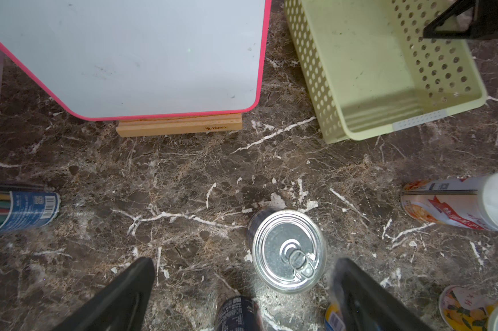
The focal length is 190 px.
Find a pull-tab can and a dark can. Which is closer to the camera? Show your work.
Pull-tab can: at (287, 243), depth ≈ 22.4 cm
Dark can: at (239, 317), depth ≈ 25.0 cm
Depths: 22.4 < 25.0
Closer: pull-tab can
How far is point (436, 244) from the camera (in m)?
0.34
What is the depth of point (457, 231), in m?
0.34
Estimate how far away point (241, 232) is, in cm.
32.4
